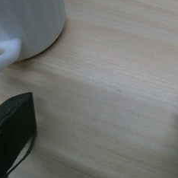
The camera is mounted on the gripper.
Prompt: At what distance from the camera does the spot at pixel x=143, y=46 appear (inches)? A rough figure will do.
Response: Around 5 in.

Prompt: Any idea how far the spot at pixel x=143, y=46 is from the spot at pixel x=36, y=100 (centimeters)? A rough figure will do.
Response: Roughly 9 cm.

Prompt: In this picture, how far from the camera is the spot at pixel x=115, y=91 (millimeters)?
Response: Somewhere near 111 mm.

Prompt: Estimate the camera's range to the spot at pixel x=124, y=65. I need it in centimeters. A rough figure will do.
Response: About 12 cm from the camera.

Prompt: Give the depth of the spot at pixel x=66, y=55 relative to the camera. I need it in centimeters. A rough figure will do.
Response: Its depth is about 13 cm.

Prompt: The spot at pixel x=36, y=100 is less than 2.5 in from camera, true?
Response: No.

